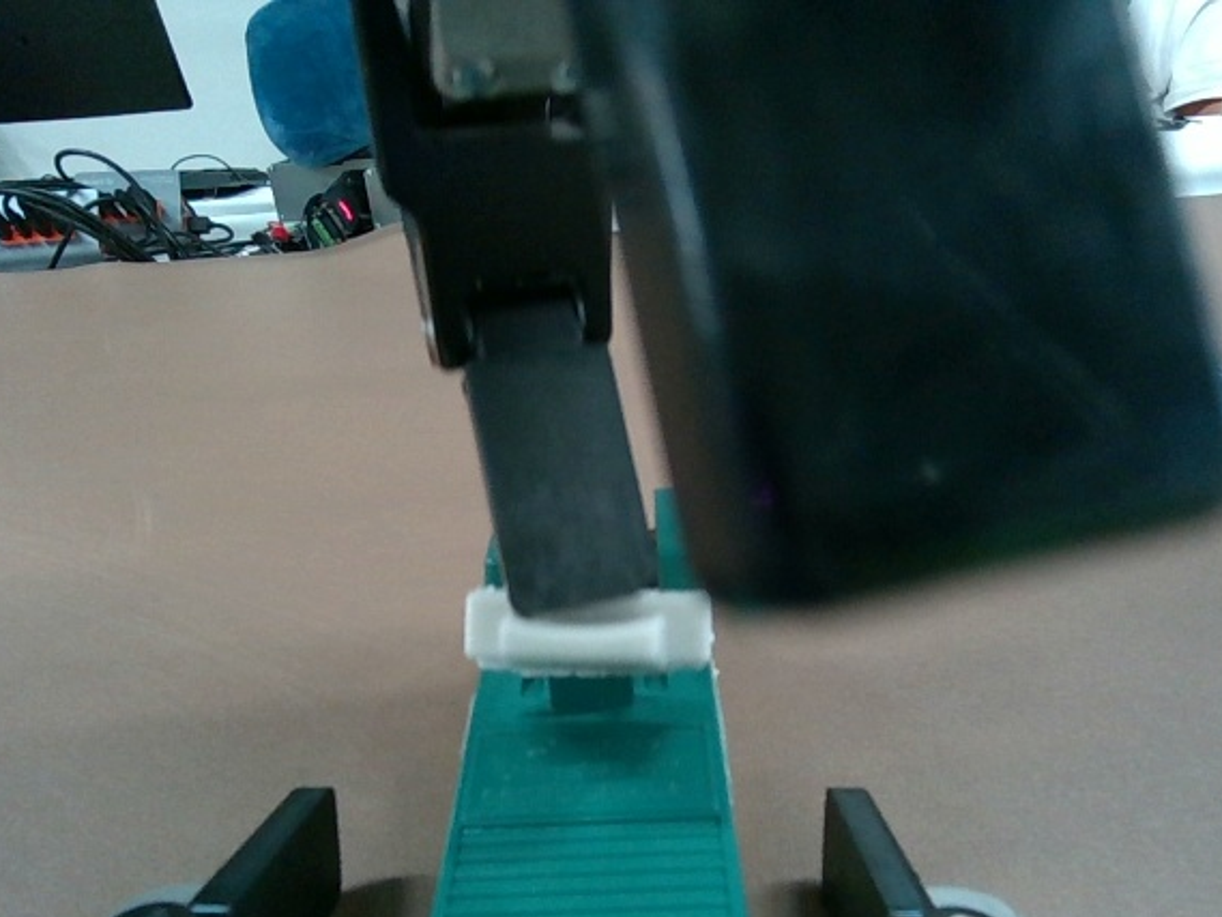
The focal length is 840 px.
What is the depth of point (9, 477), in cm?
31.4
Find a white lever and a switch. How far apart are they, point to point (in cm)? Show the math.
White lever: pixel (583, 630), depth ≈ 11.9 cm
Switch: pixel (593, 862), depth ≈ 11.9 cm
Gap in the image plane ≈ 3.3 cm
Depth gap = 11.9 - 11.9 = 0.0 cm
Distance = √(gap in the image plane² + depth gap²) = √(3.3² + 0.0²) = 3.3 cm
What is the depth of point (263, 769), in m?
0.179
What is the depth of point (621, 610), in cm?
11.9
